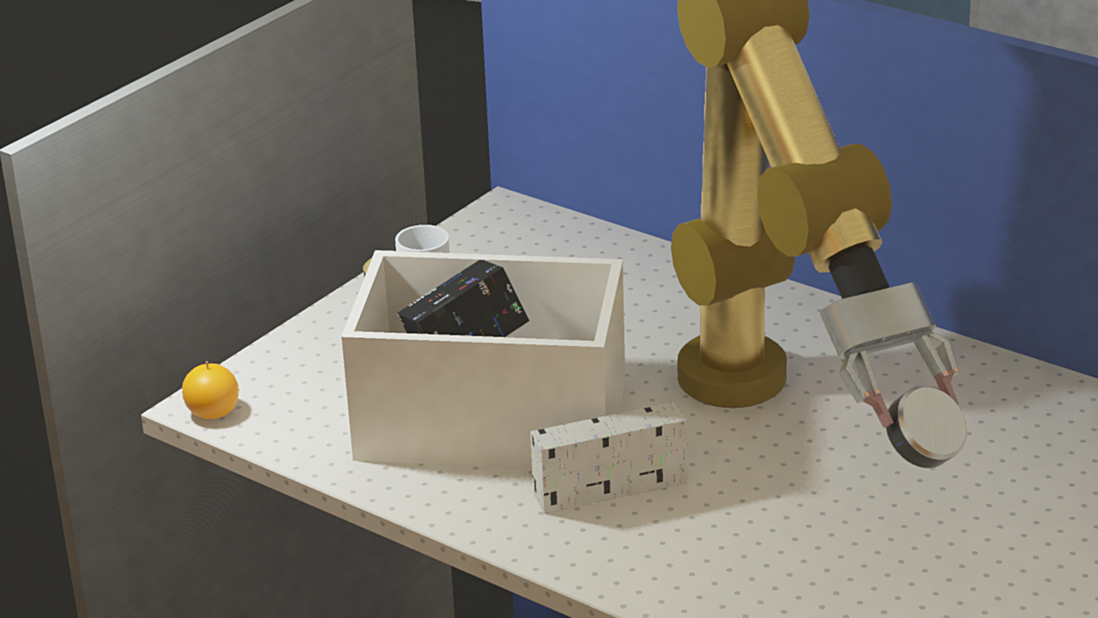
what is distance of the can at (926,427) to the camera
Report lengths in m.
2.56
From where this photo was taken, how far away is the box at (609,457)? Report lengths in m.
2.72
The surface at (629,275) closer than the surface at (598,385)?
no
